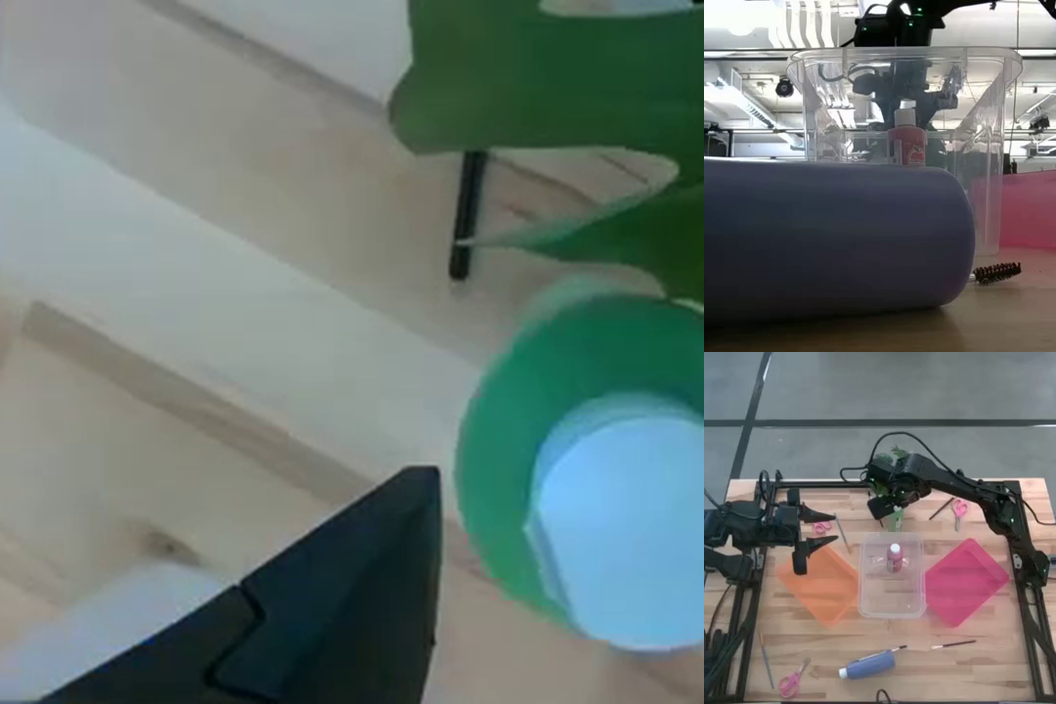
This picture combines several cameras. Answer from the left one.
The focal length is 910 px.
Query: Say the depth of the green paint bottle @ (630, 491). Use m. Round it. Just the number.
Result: 0.10
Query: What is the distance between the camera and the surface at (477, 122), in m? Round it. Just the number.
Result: 0.09
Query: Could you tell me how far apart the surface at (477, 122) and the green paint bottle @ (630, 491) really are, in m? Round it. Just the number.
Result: 0.04
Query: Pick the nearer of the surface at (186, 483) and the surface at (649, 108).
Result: surface at (649, 108)
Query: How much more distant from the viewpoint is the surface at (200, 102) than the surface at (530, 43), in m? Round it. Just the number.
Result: 0.19
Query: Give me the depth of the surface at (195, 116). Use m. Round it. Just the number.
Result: 0.27
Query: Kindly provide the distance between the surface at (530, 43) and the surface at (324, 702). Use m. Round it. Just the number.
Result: 0.06
